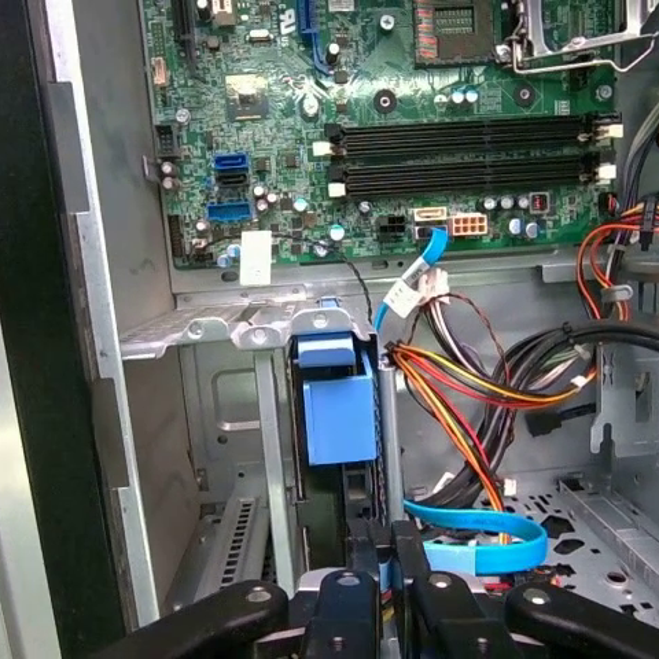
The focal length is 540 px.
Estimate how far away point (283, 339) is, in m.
0.159
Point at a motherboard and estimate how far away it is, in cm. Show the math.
Location: (345, 126)
Opposite edges: (155, 135), (613, 112)
Apparent size = √((613 - 155)² + (135 - 112)²) = 459 px
Real size ≈ 24.0 cm
Depth = focal length · real size / apparent size = 540 · 24.0 / 459 = 28.2 cm
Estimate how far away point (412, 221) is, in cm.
29.1
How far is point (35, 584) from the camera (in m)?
0.336
